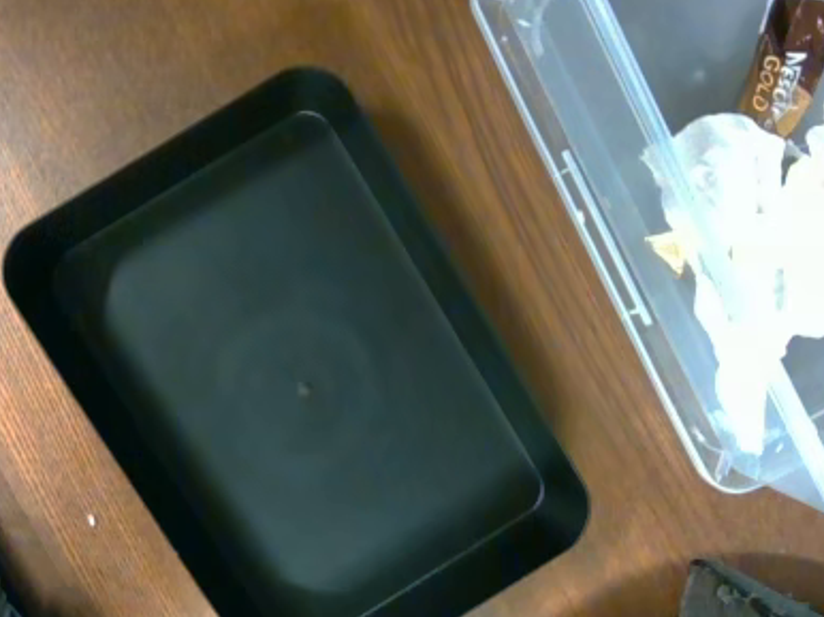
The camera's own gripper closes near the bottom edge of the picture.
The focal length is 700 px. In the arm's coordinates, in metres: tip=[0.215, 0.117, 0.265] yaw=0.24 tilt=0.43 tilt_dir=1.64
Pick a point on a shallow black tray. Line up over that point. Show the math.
Shallow black tray: pixel (246, 304)
Where the gripper would land: (308, 404)
Offset right in the image ~ -0.033 m
Offset up in the image ~ 0.052 m
Image right, in the arm's axes = (cos(yaw), sin(yaw)) = (cos(0.24), sin(0.24)) = (0.971, 0.238)
Image up, in the arm's axes = (-sin(yaw), cos(yaw)) = (-0.238, 0.971)
Move = offset right * image right + offset up * image up = -0.033 * (0.971, 0.238) + 0.052 * (-0.238, 0.971) = (-0.044, 0.043) m
Goal = tip + move = (0.215, 0.117) + (-0.044, 0.043) = (0.171, 0.160) m
Length of the move = sqrt((-0.044)**2 + 0.043**2) = 0.062 m
Already lined up (within 0.02 m)? 0.062 >= 0.02, so no
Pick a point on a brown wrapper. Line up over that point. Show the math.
Brown wrapper: pixel (801, 24)
Where the gripper would land: (308, 404)
Offset right in the image ~ 0.252 m
Offset up in the image ~ 0.200 m
Image right, in the arm's axes = (cos(yaw), sin(yaw)) = (cos(0.24), sin(0.24)) = (0.971, 0.238)
Image up, in the arm's axes = (-sin(yaw), cos(yaw)) = (-0.238, 0.971)
Move = offset right * image right + offset up * image up = 0.252 * (0.971, 0.238) + 0.200 * (-0.238, 0.971) = (0.197, 0.254) m
Goal = tip + move = (0.215, 0.117) + (0.197, 0.254) = (0.412, 0.371) m
Length of the move = sqrt(0.197**2 + 0.254**2) = 0.321 m
Already lined up (within 0.02 m)? 0.321 >= 0.02, so no
